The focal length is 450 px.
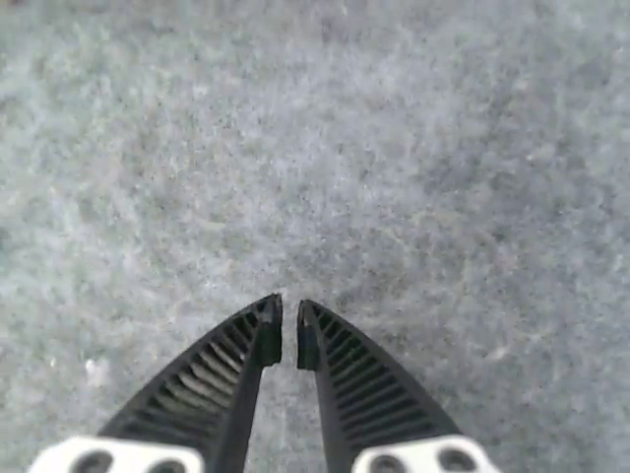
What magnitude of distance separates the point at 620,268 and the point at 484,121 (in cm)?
6.2

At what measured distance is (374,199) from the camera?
5.76 inches

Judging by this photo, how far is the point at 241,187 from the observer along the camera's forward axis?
0.150 m

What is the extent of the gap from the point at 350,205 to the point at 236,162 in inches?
1.63

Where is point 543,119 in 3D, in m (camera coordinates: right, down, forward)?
(0.076, -0.037, 0.145)

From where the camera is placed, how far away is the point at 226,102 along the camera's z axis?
0.502 ft

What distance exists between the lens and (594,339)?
0.137m

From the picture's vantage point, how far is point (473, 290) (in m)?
0.141

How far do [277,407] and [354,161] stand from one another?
0.272 feet

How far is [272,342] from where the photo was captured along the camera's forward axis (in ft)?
0.384

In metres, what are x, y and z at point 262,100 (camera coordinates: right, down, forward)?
(-0.017, -0.046, 0.152)

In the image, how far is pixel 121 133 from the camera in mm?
156

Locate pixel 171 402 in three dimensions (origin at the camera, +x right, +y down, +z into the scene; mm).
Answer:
(-28, 34, 89)

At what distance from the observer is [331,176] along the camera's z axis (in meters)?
0.148

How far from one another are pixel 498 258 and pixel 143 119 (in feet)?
0.419

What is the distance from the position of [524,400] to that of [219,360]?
0.095 meters

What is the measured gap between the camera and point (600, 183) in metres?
0.142

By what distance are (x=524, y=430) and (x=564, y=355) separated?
26mm
